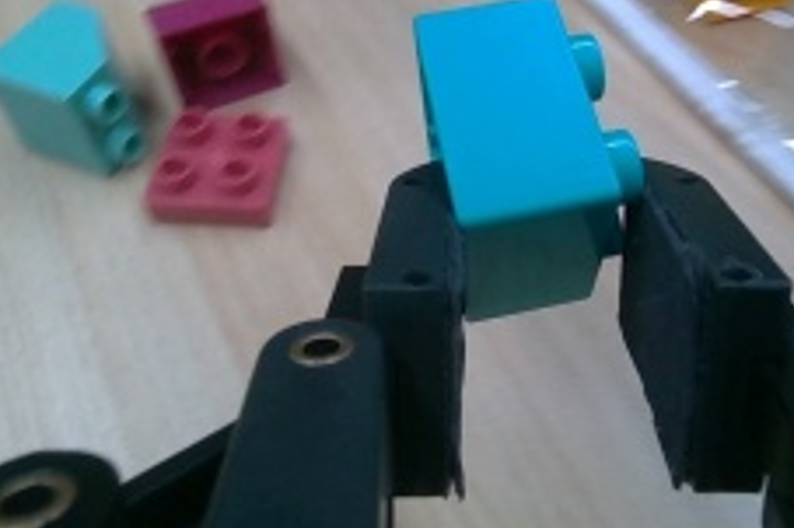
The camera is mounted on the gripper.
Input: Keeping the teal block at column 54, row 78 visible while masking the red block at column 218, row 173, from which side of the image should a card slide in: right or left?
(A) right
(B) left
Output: A
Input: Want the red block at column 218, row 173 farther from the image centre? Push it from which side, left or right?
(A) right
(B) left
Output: A
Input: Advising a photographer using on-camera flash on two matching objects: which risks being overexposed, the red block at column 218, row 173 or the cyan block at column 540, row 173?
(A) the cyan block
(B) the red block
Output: A
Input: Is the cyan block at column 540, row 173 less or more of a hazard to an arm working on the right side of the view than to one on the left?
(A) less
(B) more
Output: B
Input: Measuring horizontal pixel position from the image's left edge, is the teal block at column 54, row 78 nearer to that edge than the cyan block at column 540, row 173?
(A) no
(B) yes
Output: B
